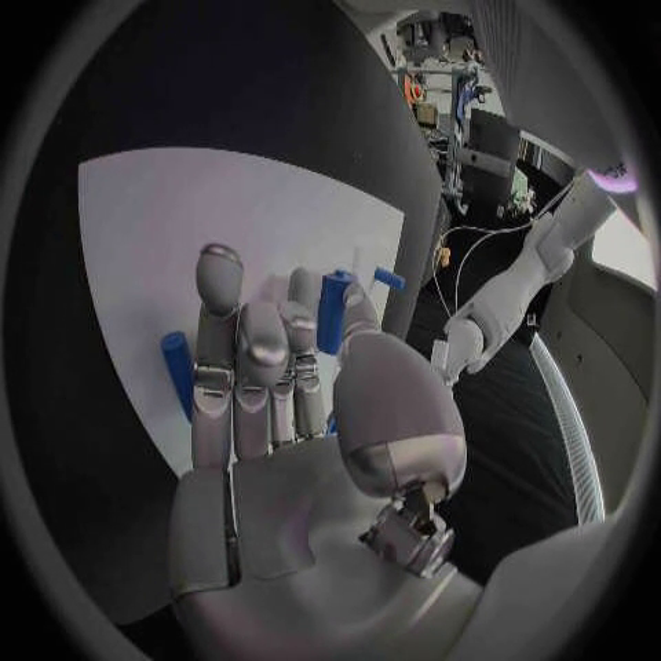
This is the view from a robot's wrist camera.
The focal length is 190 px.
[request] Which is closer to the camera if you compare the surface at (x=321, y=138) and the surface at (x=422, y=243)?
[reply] the surface at (x=321, y=138)
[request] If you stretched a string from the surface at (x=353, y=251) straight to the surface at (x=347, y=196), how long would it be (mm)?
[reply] 52 millimetres
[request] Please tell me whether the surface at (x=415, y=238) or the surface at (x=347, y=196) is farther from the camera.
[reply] the surface at (x=415, y=238)
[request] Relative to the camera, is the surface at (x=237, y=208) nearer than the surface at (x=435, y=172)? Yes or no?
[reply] yes
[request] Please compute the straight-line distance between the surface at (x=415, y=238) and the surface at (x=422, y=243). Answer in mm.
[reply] 95 millimetres
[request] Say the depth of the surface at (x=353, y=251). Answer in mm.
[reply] 207 millimetres
